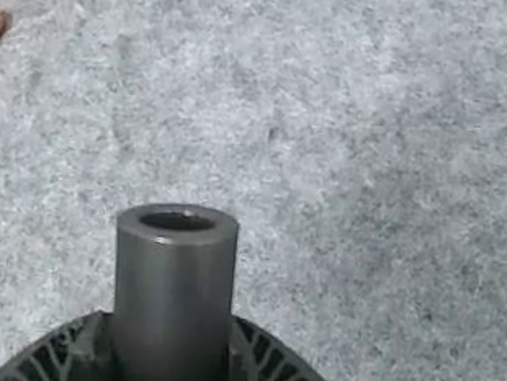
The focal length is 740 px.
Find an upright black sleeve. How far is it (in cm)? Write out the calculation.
Pixel: (172, 314)
Edges: (111, 325), (230, 331)
Size in pixels = sqrt((230 - 111)**2 + (331 - 325)**2) = 119 px
Real size ~ 2.0 cm
Distance = focal length * real size / size in pixels = 740 * 2.0 / 119 = 12.4 cm
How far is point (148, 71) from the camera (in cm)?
28.1
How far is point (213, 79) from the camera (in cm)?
27.6
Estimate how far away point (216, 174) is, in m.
0.26
